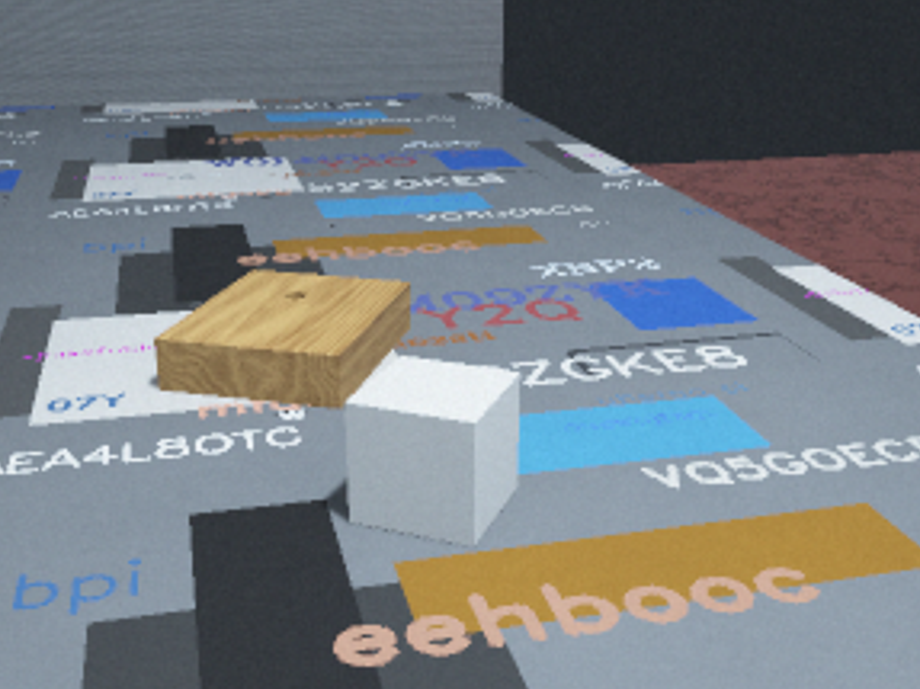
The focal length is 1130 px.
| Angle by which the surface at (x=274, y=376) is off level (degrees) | 90 |
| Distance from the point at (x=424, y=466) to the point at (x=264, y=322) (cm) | 12 |
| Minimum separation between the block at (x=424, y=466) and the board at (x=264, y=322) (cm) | 5 |
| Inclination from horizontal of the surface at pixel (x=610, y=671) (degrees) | 0 |
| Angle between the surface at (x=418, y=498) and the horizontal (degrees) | 90 |
